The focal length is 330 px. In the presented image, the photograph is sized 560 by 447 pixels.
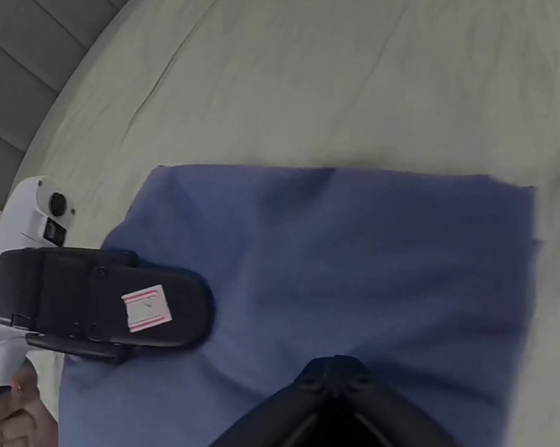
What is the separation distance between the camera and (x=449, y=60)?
17.1 centimetres

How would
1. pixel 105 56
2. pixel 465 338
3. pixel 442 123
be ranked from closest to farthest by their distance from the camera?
1. pixel 465 338
2. pixel 442 123
3. pixel 105 56

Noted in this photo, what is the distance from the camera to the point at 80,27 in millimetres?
688

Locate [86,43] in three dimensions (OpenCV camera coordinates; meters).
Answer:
(-0.527, -0.465, 0.716)

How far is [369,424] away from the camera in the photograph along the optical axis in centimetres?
6.7

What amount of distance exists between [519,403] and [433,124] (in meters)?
0.144

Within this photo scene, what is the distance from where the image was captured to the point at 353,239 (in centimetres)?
15.3

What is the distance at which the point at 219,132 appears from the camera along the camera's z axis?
24.8 centimetres

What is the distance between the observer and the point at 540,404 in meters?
0.093

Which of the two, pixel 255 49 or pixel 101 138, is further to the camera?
pixel 101 138

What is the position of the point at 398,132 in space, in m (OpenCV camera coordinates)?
(0.064, -0.051, 0.171)

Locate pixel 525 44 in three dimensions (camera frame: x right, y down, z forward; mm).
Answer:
(147, -113, 148)

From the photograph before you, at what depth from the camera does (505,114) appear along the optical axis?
14.2 centimetres

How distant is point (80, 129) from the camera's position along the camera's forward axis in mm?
436

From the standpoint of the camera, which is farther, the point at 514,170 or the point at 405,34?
the point at 405,34

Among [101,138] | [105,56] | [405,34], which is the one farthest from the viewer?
[105,56]

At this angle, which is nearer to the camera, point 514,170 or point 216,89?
point 514,170

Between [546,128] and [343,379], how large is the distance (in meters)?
0.155

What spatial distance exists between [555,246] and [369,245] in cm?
8.6

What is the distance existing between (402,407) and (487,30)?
8.78 inches

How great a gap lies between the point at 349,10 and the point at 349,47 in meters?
0.052

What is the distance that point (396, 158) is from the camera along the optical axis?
0.166 meters

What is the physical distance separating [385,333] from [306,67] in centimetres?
19.2
